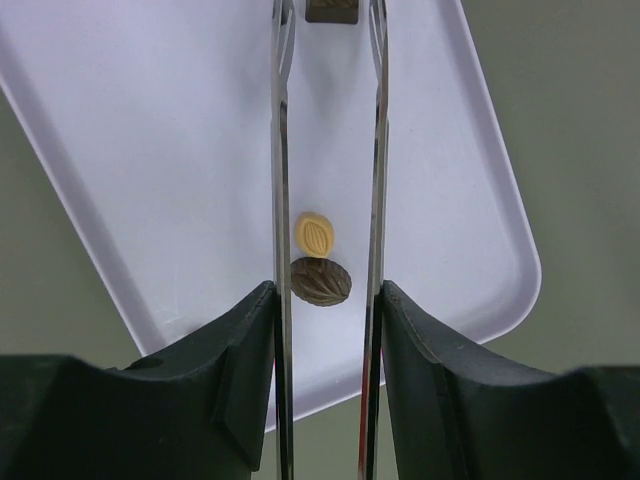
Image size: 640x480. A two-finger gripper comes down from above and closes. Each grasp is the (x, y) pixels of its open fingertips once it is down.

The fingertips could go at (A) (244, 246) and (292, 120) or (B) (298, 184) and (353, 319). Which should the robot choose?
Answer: B

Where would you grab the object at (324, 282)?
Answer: [[266, 278], [357, 242]]

